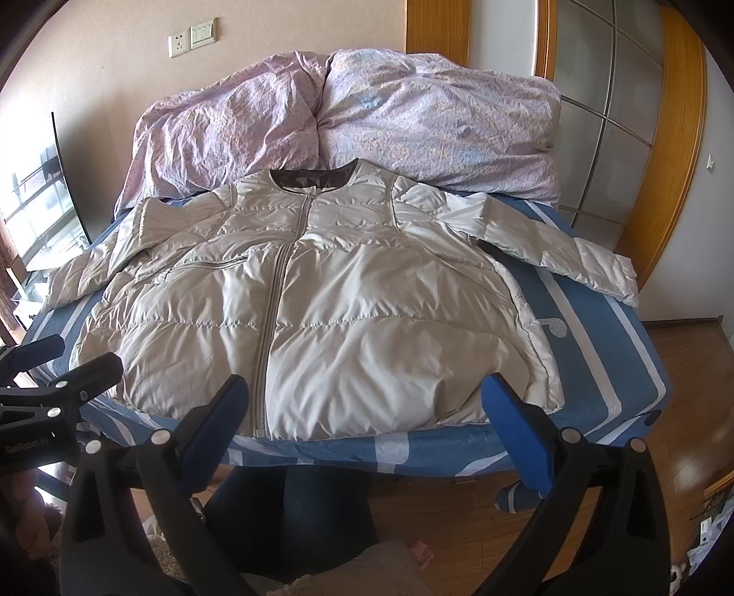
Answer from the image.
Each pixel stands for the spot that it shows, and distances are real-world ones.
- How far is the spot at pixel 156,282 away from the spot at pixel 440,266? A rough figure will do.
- 34 centimetres.
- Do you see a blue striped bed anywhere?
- Yes.
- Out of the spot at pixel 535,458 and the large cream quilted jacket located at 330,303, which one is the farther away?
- The large cream quilted jacket located at 330,303.
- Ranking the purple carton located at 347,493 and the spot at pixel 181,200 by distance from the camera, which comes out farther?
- I can't find the purple carton in this picture.
